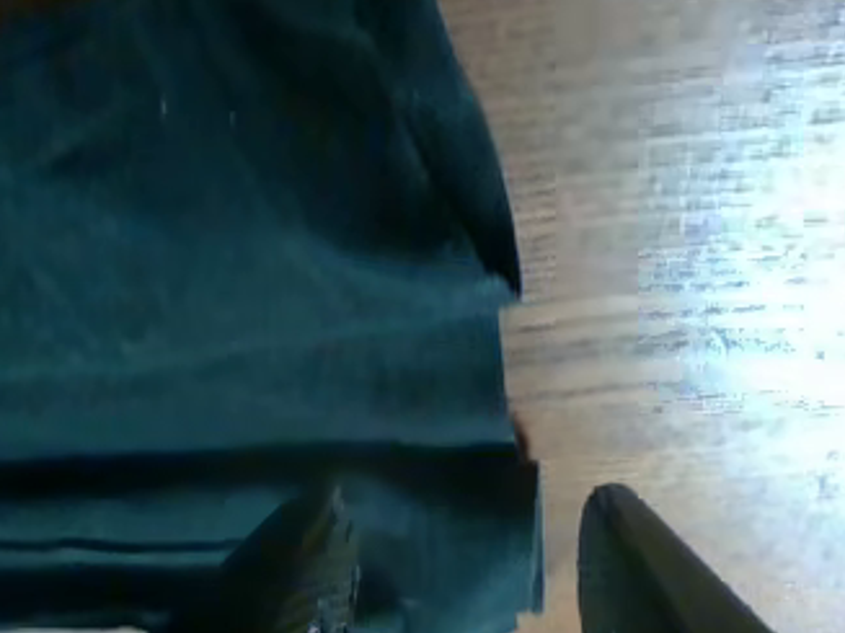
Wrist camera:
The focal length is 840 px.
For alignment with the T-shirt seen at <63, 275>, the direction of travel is left.
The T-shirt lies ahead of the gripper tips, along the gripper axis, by 5.9 centimetres.
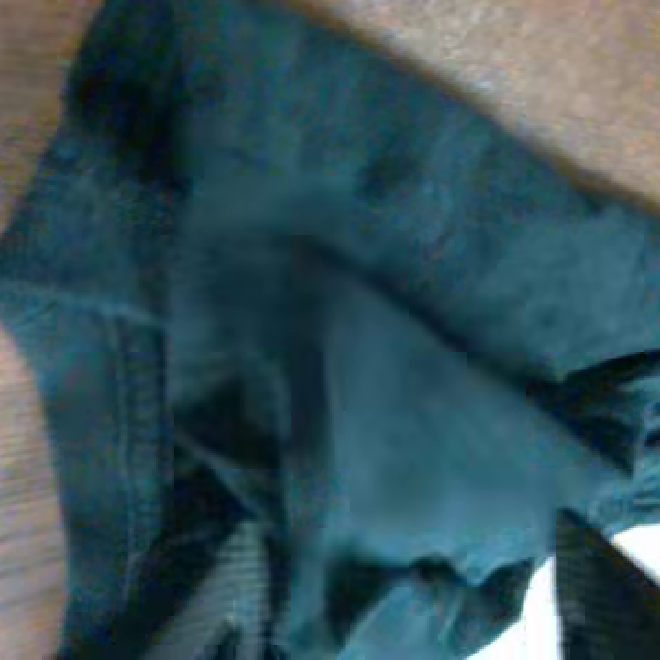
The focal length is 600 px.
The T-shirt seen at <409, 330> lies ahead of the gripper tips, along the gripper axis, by 6.3 centimetres.
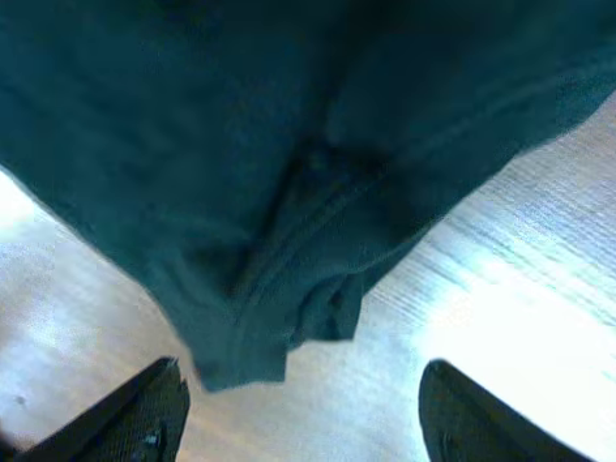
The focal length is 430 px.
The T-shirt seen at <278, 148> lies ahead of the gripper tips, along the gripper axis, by 8.1 centimetres.
